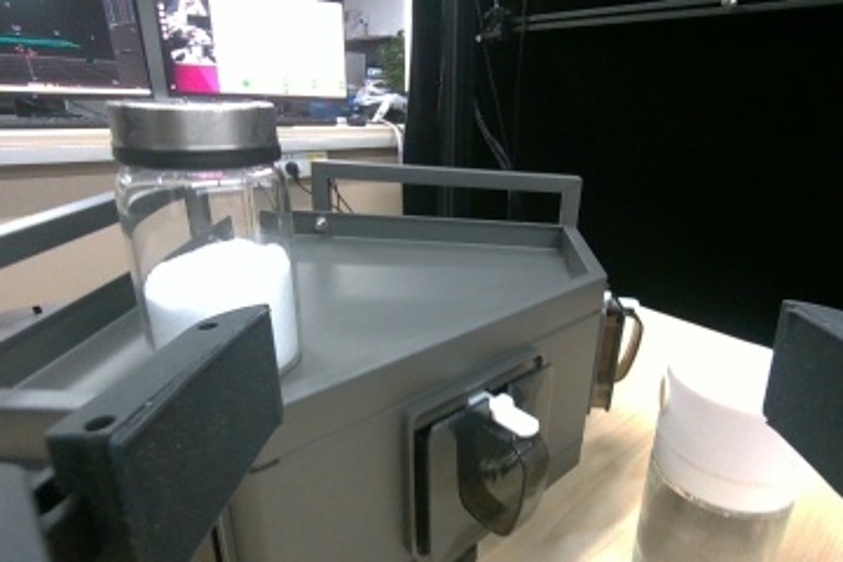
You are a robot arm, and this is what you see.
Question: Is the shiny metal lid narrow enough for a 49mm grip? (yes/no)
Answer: yes

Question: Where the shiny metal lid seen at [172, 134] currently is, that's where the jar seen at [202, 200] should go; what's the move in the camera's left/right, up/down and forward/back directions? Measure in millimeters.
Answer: left: 4mm, up: 19mm, back: 10mm

